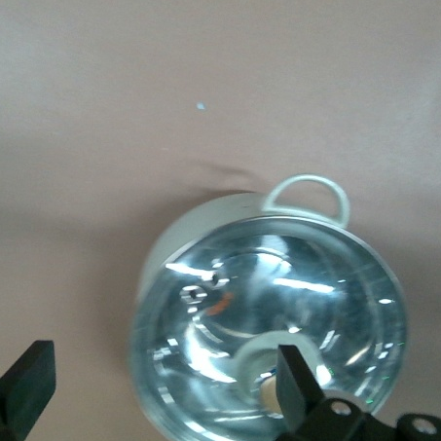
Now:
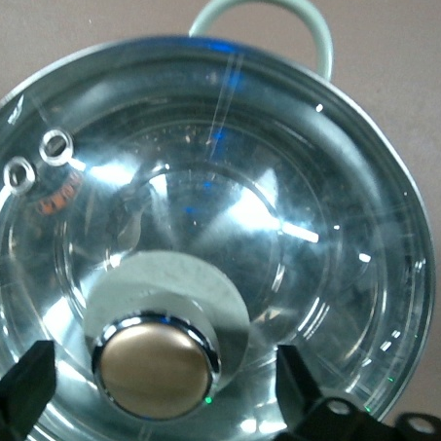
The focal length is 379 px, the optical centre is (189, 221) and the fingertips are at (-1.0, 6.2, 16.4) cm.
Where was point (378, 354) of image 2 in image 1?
[377, 362]
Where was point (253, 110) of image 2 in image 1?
[299, 235]
